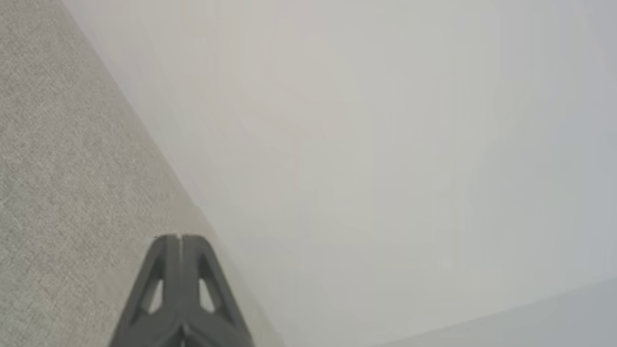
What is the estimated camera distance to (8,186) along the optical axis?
194 mm

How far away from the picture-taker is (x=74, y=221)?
0.757 feet

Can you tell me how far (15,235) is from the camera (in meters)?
0.19

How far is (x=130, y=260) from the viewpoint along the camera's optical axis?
0.876 ft

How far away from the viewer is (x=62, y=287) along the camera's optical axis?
204 mm

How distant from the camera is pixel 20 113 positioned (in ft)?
0.73

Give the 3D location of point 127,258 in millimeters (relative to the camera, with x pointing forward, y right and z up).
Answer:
(264, -103, -49)

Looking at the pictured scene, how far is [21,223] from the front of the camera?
194 mm

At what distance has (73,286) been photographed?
0.21 metres

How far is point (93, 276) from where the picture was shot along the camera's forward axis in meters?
0.23
